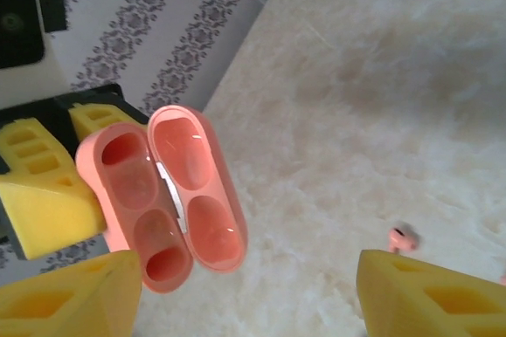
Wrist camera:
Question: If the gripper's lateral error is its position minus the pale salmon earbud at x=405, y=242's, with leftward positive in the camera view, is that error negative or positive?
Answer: positive

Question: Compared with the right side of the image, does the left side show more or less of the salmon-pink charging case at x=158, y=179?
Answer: more

